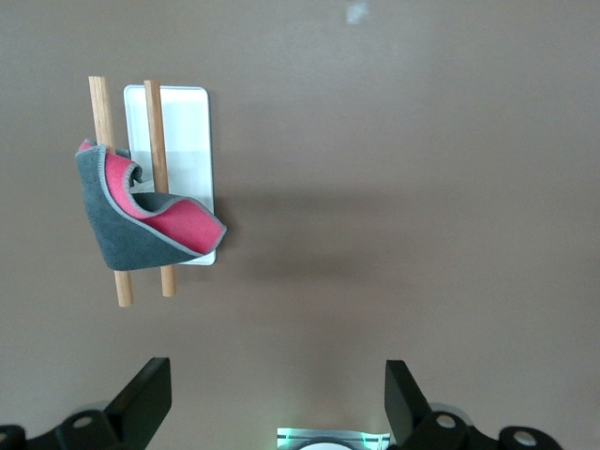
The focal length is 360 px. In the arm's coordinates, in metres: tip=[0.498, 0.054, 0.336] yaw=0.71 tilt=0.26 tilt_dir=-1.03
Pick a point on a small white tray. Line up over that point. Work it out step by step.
Small white tray: at (186, 122)
Where the gripper would land: (306, 187)
Offset right in the picture ≈ -0.155 m
Offset up in the picture ≈ 0.087 m
Picture right, in the arm's axes = (cos(yaw), sin(yaw)) = (cos(0.71), sin(0.71)) = (0.758, 0.652)
Picture up, in the arm's axes = (-sin(yaw), cos(yaw)) = (-0.652, 0.758)
Move = offset right * picture right + offset up * picture up = -0.155 * (0.758, 0.652) + 0.087 * (-0.652, 0.758) = (-0.174, -0.035) m
Target = tip + move = (0.498, 0.054) + (-0.174, -0.035) = (0.324, 0.019) m
Distance to move = sqrt((-0.174)^2 + (-0.035)^2) = 0.177 m
Lined up before the move (within 0.02 m)? 0.177 >= 0.02, so no
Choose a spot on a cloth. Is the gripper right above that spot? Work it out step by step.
Cloth: at (144, 230)
Where the gripper would land: (306, 187)
Offset right in the picture ≈ -0.153 m
Offset up in the picture ≈ -0.004 m
Picture right, in the arm's axes = (cos(yaw), sin(yaw)) = (cos(0.71), sin(0.71)) = (0.758, 0.652)
Picture up, in the arm's axes = (-sin(yaw), cos(yaw)) = (-0.652, 0.758)
Move = offset right * picture right + offset up * picture up = -0.153 * (0.758, 0.652) + (-0.004) * (-0.652, 0.758) = (-0.113, -0.103) m
Target = tip + move = (0.498, 0.054) + (-0.113, -0.103) = (0.385, -0.049) m
Distance to move = sqrt((-0.113)^2 + (-0.103)^2) = 0.153 m
Lined up (within 0.02 m)? 0.153 >= 0.02, so no
